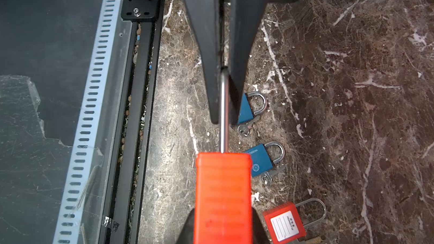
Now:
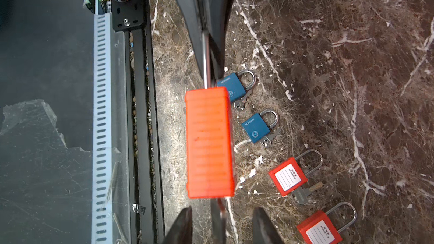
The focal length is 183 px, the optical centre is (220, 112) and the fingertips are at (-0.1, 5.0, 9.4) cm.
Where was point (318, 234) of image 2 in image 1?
out of view
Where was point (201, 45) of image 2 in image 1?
[219, 88]
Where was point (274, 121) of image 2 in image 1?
[279, 157]
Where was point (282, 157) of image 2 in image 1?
[281, 199]
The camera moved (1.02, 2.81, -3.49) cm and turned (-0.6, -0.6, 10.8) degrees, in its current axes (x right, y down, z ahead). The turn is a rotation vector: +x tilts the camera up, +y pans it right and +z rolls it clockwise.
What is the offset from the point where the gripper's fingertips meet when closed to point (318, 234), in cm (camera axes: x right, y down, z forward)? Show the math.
Match in image 1: out of view, so can't triangulate
Depth by eye ≈ 26.0 cm
Right of the camera ≈ 14.1 cm
Down from the camera ≈ 16.3 cm
From the fingertips = (right, down, depth) - fingertips = (14.1, 16.3, 26.0) - (-0.1, 5.0, 9.4) = (14.2, 11.3, 16.6) cm
Would the fingertips close on that exact spot? no
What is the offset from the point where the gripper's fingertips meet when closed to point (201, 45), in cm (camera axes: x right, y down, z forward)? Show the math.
Match in image 1: (219, 88)
Lens distortion: small
Without the rotation = (219, 88) rotated by (0.6, 0.6, -10.8) degrees = (216, 86)
Shift in y = 86 - 45 = 41 px
Pixels from centre = 86 - 112 = -26 px
Depth = (focal length × move down - pixels from centre × move ahead) / shift = (183 × 2.81 - (-26) × (-3.49)) / 41 = (514.23 - 90.74) / 41 = 423.49 / 41 = 10.3 cm
Right of the camera ≈ -1.1 cm
Down from the camera ≈ -3.6 cm
From the fingertips = (right, down, depth) - fingertips = (-1.1, -3.6, 10.3) - (-0.1, 5.0, 9.4) = (-1.0, -8.6, 0.9) cm
Would the fingertips close on that exact spot? no
